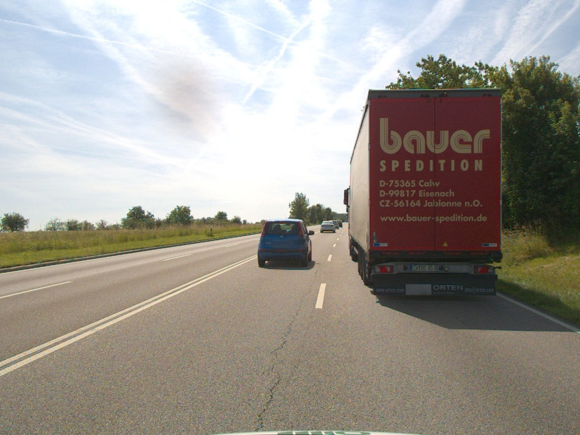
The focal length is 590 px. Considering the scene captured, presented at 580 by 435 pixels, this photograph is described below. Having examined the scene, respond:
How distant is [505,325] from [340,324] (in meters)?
2.45

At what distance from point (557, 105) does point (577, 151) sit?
2120 millimetres

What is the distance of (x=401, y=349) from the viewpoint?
7.08 metres

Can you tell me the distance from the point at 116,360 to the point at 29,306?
5.11m

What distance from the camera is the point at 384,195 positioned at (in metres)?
11.1

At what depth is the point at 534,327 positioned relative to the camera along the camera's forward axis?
856 cm

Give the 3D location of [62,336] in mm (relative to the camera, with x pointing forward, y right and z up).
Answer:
(7896, -3057, -1530)

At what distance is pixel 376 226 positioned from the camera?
35.9ft

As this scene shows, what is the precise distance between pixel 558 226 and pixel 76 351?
59.1 feet

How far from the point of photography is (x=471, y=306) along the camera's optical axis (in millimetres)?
10549

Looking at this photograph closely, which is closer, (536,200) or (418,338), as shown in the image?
(418,338)

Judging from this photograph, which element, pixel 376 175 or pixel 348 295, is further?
pixel 348 295

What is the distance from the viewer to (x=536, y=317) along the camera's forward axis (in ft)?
30.7

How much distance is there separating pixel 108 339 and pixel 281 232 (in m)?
11.3

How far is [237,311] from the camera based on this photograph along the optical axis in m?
9.94

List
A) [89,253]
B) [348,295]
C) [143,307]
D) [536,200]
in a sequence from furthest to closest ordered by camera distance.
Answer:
[89,253]
[536,200]
[348,295]
[143,307]

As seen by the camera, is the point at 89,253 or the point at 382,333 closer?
the point at 382,333

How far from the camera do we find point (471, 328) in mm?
8414

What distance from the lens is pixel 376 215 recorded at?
430 inches

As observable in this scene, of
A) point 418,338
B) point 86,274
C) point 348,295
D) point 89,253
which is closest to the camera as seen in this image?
point 418,338

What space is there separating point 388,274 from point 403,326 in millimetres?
2495

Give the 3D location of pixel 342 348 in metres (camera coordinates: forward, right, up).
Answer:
(7.20, 0.65, -1.53)

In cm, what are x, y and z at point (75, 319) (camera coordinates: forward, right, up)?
(937, -342, -155)
